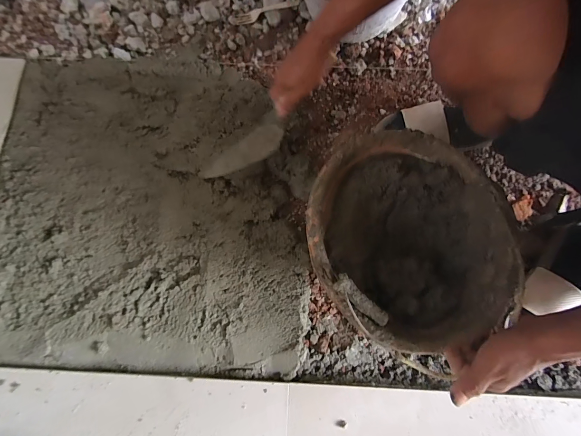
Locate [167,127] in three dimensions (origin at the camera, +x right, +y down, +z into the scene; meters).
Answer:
(-0.247, -0.185, 0.600)

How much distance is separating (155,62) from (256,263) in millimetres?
486

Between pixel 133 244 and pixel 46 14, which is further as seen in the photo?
pixel 46 14

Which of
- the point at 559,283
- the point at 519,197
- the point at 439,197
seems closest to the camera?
the point at 439,197

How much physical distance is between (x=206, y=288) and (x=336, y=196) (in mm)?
288

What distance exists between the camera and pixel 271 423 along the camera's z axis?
0.495 metres

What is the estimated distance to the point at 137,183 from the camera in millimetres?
584

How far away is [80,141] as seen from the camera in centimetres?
60.3

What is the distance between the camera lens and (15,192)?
59.0 centimetres

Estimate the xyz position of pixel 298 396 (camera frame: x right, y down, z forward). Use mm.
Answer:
(14, 290, 495)

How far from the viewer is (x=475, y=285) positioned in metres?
0.402

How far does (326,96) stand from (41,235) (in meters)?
0.620

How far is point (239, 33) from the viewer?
657 millimetres

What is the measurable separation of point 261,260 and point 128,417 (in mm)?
327

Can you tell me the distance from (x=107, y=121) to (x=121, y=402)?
514 mm

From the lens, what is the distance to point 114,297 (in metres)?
0.542

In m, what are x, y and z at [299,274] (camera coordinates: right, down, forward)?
(0.017, 0.104, 0.553)

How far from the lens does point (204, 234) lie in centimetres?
56.3

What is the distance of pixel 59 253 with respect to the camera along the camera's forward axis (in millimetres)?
564

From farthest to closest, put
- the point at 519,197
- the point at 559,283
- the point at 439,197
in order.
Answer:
the point at 519,197, the point at 559,283, the point at 439,197

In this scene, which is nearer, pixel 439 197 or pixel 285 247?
pixel 439 197

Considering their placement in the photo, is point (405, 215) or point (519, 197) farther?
point (519, 197)

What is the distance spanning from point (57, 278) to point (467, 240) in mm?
702
